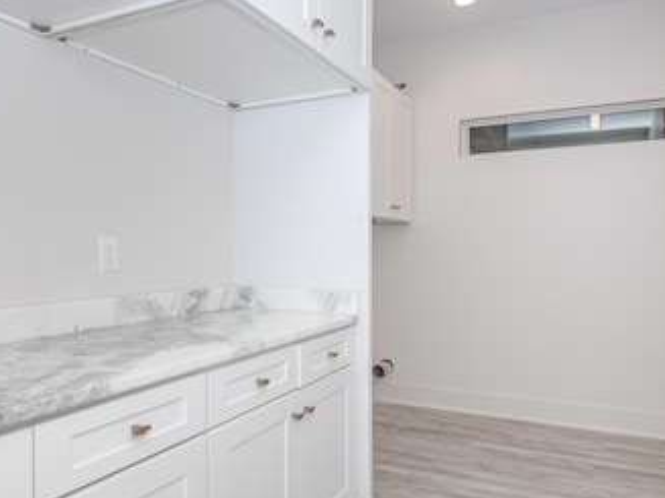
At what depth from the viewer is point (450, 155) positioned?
3.71 m

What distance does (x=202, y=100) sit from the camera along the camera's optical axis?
2220mm

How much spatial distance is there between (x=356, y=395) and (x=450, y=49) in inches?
102

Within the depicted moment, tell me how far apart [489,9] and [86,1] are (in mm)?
2615

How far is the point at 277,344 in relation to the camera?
1566mm

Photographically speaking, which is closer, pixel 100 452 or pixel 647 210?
pixel 100 452

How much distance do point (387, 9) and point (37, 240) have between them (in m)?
2.60

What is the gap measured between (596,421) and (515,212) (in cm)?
141

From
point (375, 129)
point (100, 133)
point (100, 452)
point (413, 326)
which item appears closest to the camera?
point (100, 452)

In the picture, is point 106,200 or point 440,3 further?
point 440,3

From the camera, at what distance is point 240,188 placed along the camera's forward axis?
2381mm

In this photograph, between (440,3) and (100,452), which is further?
(440,3)

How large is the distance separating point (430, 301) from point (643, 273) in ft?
4.30

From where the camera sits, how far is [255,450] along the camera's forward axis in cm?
146

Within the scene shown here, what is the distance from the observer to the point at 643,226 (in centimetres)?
319

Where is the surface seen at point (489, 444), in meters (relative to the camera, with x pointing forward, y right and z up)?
(3.01, 0.90, -1.13)

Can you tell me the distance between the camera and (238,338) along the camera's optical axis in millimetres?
1489

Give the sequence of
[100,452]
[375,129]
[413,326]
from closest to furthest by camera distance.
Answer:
[100,452]
[375,129]
[413,326]

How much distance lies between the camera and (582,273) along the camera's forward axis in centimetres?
332

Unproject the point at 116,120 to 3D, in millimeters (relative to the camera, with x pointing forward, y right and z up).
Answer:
(1837, -725, 423)

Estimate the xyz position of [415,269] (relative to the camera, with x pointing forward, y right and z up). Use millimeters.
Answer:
(3789, 589, -157)

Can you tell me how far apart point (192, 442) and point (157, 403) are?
6.3 inches

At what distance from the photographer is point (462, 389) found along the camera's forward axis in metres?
3.61
